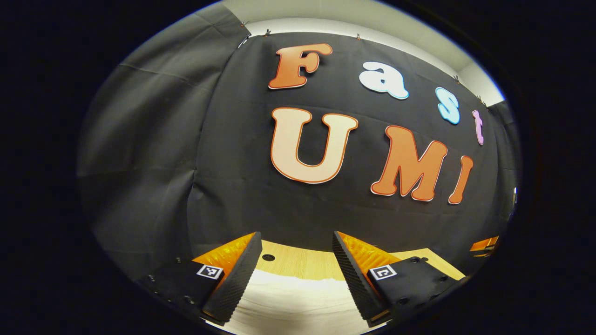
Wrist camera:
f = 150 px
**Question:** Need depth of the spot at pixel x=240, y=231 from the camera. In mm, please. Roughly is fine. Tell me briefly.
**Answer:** Maybe 722 millimeters.

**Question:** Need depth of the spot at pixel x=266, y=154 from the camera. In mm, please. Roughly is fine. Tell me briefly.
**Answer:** Maybe 661 millimeters.

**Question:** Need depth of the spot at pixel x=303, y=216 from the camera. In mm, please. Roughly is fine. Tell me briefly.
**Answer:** Maybe 673 millimeters.

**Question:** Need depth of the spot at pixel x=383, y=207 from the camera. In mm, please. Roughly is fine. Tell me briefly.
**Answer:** Maybe 597 millimeters.

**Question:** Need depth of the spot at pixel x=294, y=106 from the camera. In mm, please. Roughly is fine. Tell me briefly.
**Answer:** Maybe 601 millimeters.

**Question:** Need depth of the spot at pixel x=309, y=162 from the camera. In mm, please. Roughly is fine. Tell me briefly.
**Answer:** Maybe 624 millimeters.

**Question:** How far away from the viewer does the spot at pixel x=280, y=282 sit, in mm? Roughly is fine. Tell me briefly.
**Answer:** About 418 millimeters from the camera.

